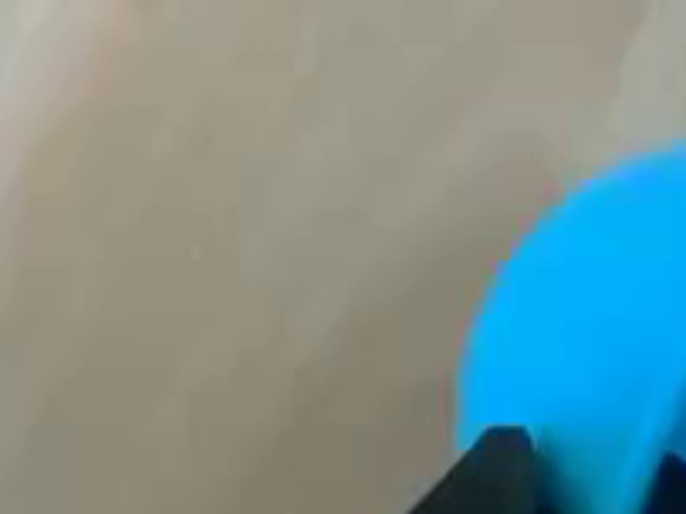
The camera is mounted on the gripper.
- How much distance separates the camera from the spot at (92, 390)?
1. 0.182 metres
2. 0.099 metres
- 1.
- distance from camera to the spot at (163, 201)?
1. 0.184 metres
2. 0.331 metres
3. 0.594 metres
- 1.
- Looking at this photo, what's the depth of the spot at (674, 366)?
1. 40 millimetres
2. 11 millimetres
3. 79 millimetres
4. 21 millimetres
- 3.
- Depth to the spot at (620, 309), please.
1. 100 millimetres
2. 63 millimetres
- 1.
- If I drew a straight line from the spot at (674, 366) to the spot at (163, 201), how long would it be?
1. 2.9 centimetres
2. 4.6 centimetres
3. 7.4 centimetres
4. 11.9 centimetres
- 4.
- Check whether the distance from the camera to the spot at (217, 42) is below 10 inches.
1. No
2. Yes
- 2.
